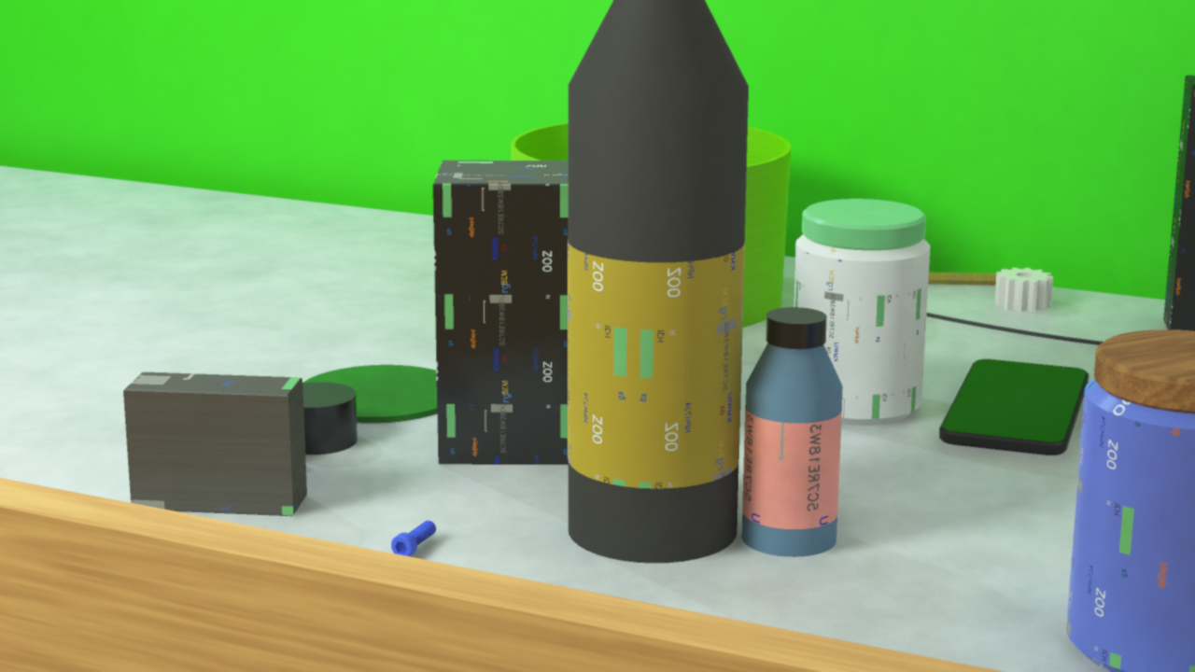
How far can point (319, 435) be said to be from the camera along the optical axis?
114.6cm

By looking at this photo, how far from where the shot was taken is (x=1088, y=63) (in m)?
1.48

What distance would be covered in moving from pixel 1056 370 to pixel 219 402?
0.54 m

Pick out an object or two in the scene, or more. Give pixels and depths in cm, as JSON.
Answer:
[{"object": "gear", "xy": [1023, 289], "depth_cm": 143.4}, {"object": "bottle", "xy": [792, 439], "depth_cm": 99.2}]

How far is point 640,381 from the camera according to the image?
0.97 metres

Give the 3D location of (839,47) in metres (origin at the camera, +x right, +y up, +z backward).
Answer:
(0.188, 0.224, -1.555)

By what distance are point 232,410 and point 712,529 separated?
0.26 m

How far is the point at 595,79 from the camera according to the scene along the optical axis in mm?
950

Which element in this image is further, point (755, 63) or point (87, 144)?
point (87, 144)

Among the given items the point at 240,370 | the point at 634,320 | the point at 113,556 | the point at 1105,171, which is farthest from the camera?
the point at 1105,171

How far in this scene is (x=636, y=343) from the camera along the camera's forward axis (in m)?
0.97

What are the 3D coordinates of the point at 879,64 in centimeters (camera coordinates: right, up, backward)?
(21.7, 20.9, -154.5)

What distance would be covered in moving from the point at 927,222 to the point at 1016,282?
14.1 centimetres

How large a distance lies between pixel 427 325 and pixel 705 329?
0.46m

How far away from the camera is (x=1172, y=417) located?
2.758 ft

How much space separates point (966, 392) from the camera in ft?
4.06

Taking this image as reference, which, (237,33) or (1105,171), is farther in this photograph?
(237,33)

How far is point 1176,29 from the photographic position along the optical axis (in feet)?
4.74
